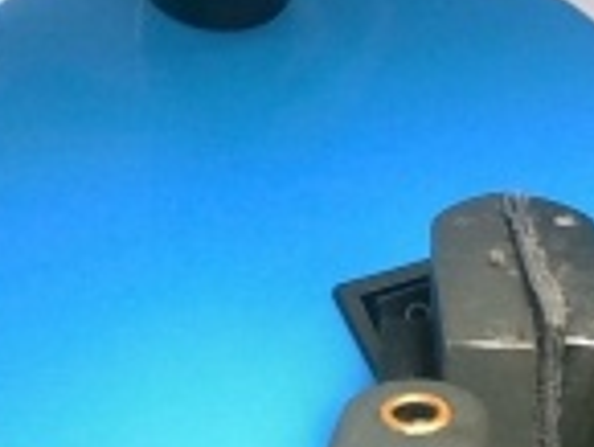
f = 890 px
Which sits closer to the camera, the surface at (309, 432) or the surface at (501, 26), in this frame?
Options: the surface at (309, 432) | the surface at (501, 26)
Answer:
the surface at (309, 432)
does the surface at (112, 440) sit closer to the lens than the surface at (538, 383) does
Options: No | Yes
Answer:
No
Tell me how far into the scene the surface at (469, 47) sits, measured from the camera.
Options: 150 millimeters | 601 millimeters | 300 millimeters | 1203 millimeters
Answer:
150 millimeters
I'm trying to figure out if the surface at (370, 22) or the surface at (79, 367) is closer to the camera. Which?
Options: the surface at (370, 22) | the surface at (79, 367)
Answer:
the surface at (79, 367)
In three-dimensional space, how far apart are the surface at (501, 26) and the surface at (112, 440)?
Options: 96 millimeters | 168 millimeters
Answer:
96 millimeters
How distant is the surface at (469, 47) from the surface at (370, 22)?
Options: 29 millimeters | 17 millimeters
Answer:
17 millimeters
